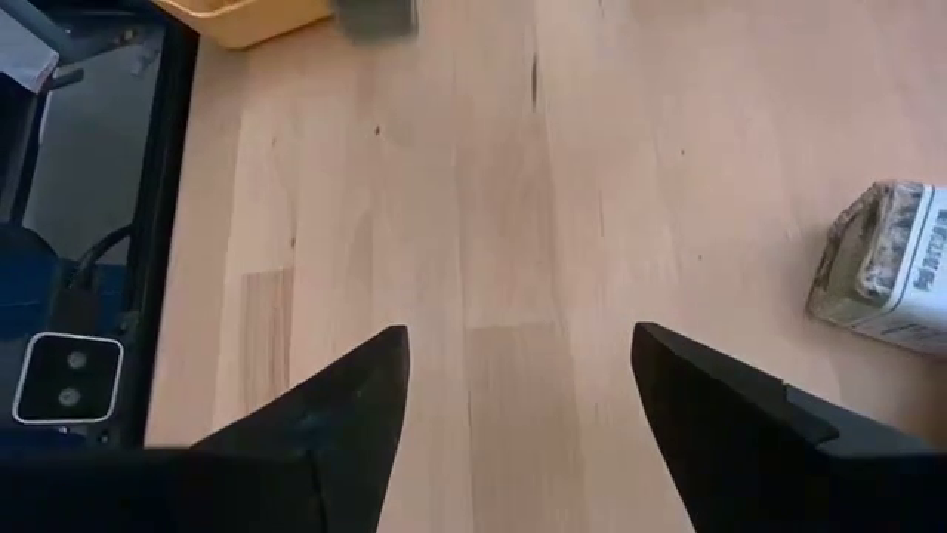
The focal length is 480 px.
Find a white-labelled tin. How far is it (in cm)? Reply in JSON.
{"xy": [888, 267], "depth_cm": 14.2}
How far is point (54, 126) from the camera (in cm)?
34.8
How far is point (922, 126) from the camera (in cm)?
18.6
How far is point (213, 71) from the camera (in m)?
0.32
